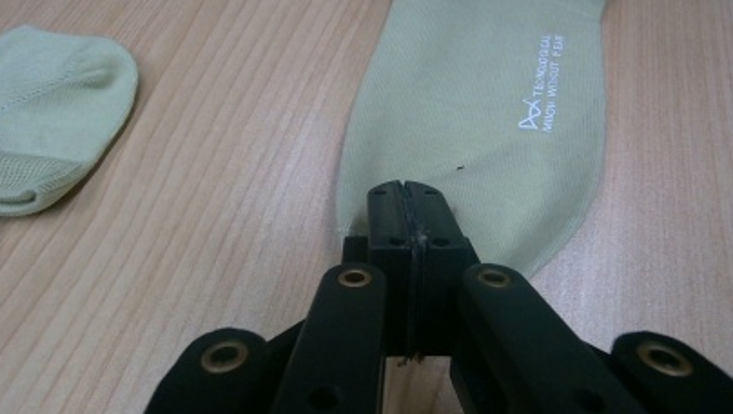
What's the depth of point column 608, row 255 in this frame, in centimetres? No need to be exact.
11 cm
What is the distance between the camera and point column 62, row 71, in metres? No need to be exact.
0.14 m
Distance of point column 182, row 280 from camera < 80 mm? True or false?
False
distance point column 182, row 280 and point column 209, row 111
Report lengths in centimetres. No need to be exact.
6 cm
